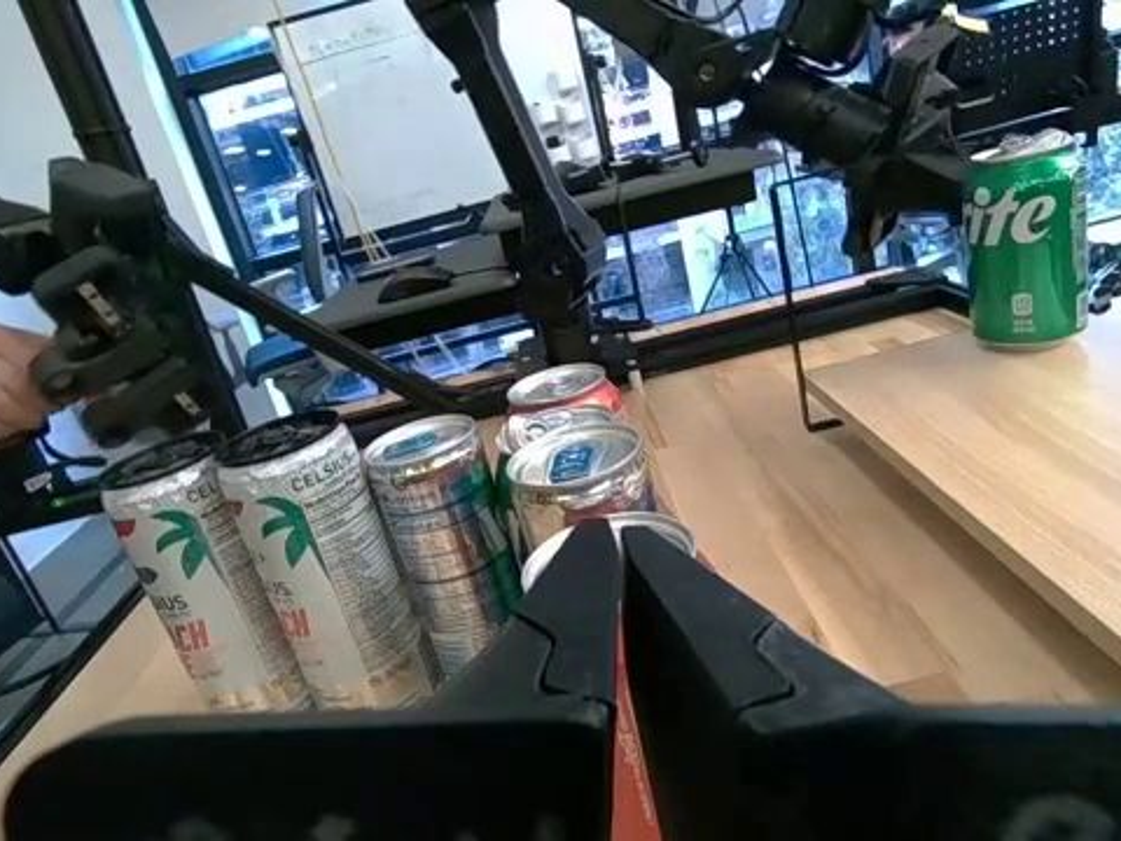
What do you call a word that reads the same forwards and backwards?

A palindrome

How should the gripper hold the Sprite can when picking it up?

Gently around the sides, kept upright.

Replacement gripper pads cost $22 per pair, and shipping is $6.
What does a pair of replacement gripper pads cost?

A pair of replacement gripper pads costs $22.

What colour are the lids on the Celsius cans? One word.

Black

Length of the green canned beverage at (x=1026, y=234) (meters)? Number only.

0.128

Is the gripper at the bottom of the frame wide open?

No, its two fingertips are nearly touching.

